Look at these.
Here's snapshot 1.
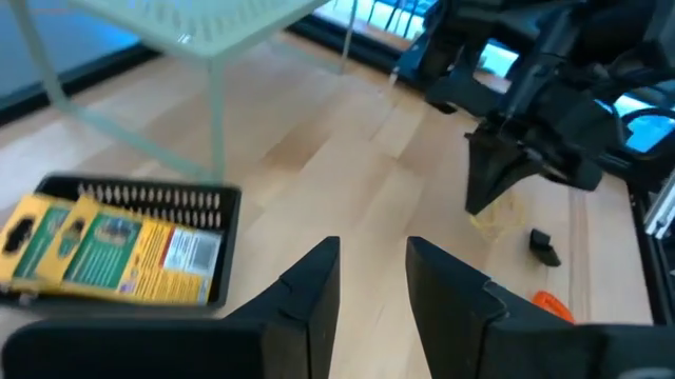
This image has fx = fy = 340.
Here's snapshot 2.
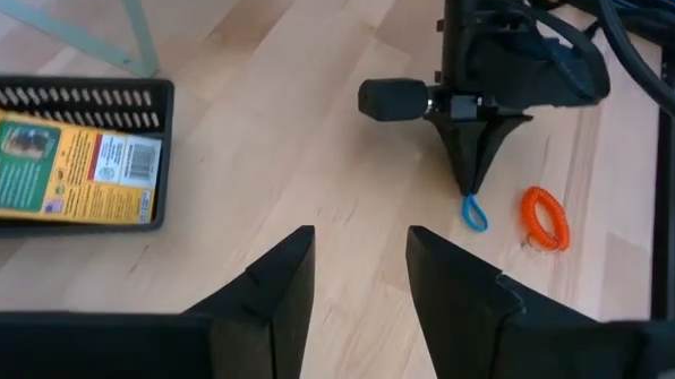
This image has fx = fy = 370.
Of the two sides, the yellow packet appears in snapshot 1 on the left.
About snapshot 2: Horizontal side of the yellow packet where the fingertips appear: right
